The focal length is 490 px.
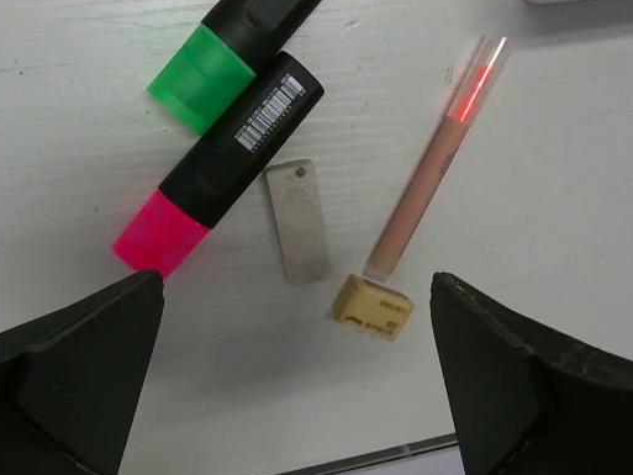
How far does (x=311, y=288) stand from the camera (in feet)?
0.76

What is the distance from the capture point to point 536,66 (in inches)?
8.50

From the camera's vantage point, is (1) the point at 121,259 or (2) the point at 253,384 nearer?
(1) the point at 121,259

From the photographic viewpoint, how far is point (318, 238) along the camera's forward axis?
0.696 ft

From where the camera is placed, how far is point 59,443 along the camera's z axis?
0.300 feet

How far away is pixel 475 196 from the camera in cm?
23.3

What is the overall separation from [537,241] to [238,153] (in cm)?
16.1

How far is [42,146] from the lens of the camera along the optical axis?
0.602 feet

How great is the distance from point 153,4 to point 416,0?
0.10 metres

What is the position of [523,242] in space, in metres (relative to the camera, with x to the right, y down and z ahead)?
(0.106, 0.002, 0.249)

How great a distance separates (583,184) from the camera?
244 millimetres

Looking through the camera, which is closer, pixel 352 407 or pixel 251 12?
pixel 251 12

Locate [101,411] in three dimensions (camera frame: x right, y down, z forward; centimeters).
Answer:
(-4.9, 4.0, 10.9)

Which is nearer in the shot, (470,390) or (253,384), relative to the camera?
(470,390)

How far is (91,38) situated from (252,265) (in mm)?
111

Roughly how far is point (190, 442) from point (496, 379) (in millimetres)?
196

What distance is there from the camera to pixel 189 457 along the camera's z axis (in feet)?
0.82

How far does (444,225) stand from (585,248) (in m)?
0.09

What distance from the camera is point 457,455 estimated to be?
0.29 metres

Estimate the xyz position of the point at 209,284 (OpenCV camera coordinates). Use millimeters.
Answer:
(-48, 21, 218)

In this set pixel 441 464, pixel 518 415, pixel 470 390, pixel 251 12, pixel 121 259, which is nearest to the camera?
pixel 518 415

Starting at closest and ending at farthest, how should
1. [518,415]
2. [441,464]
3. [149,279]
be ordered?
1. [518,415]
2. [149,279]
3. [441,464]

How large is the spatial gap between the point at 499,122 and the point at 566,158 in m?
0.04
